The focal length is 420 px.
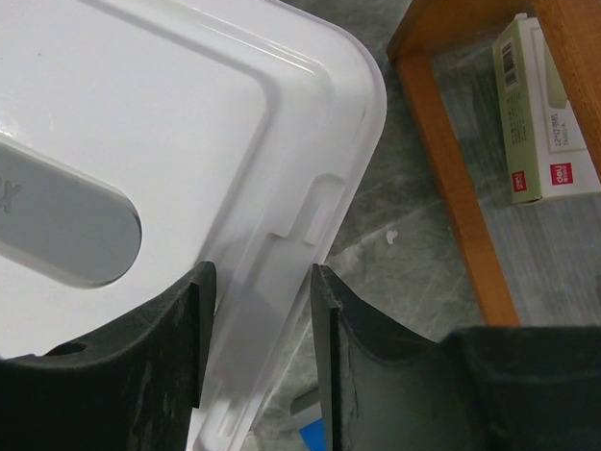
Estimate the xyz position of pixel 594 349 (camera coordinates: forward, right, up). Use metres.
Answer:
(0.035, 0.024, -0.010)

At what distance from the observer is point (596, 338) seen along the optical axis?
3.6cm

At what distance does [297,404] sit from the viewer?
0.957ft

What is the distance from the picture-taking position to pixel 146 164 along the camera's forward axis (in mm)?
145

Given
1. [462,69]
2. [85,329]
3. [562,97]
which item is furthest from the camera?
[462,69]

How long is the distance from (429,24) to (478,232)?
13.5 centimetres

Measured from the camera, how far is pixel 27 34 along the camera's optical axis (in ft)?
0.47

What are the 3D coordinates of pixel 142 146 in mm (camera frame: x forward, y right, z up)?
(145, -56, 28)

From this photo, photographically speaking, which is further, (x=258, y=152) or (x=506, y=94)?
(x=506, y=94)

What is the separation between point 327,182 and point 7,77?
120 mm

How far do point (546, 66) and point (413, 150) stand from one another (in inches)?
3.69

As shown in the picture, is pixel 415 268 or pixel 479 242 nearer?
pixel 479 242

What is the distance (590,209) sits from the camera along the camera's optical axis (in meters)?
0.30

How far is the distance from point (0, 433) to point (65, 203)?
0.394 feet

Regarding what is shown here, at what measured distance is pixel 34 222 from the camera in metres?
0.14

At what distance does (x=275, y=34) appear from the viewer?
14.9 centimetres

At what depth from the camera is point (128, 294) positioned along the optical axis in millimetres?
144

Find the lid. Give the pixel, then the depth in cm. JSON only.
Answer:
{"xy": [153, 109], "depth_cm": 14.6}
